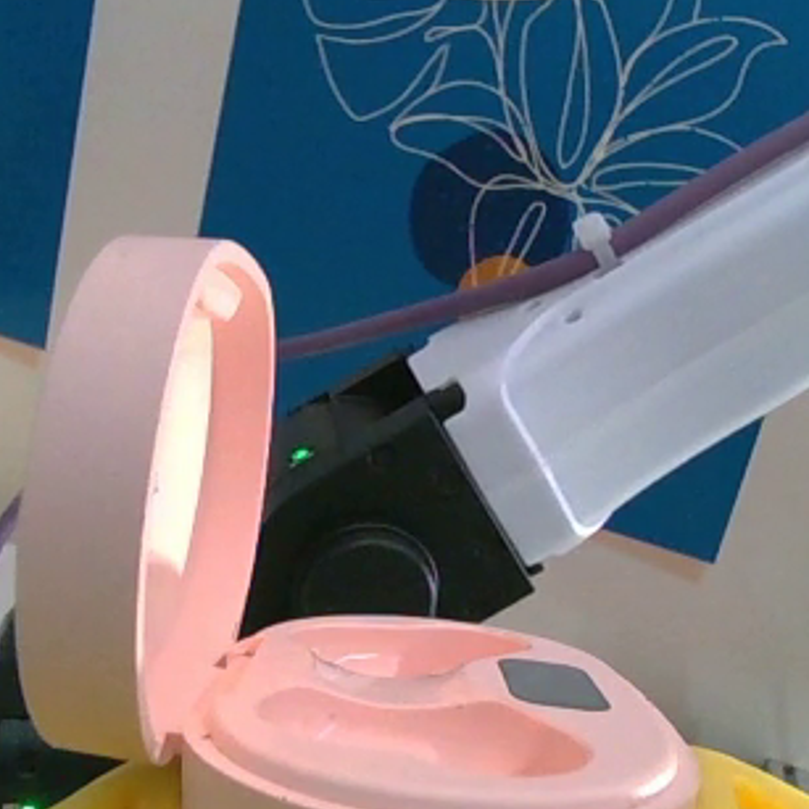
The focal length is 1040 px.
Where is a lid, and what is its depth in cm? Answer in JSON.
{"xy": [146, 465], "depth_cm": 7.5}
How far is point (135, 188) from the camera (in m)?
0.761
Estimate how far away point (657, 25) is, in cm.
64.7
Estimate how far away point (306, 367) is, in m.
0.753
